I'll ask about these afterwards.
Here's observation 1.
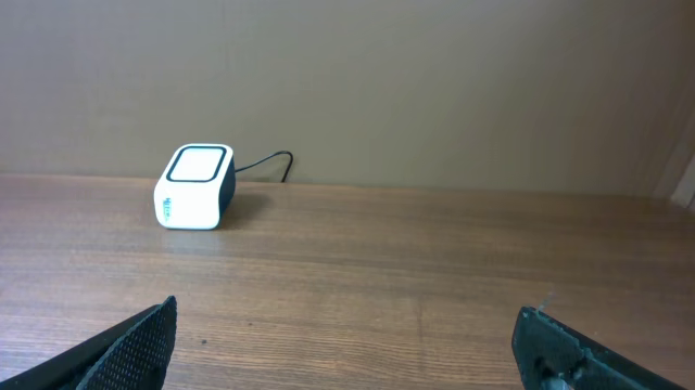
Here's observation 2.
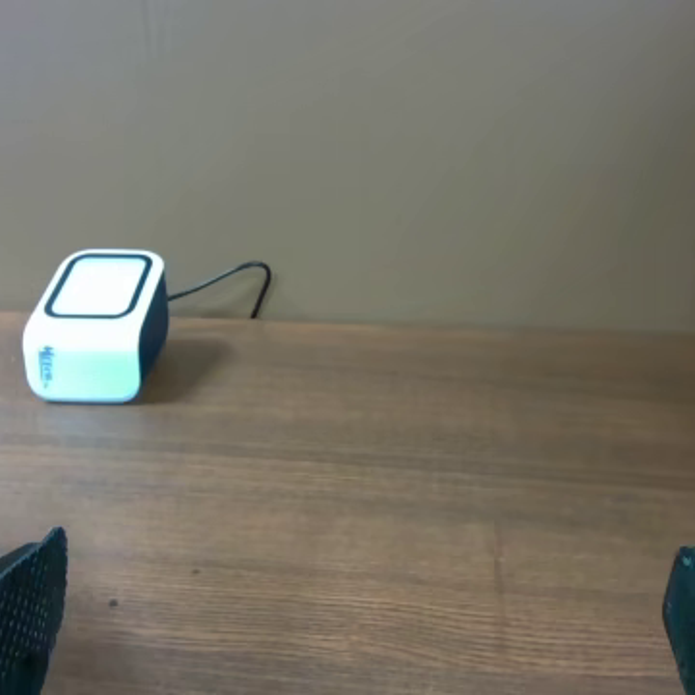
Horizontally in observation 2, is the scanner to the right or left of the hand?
Left

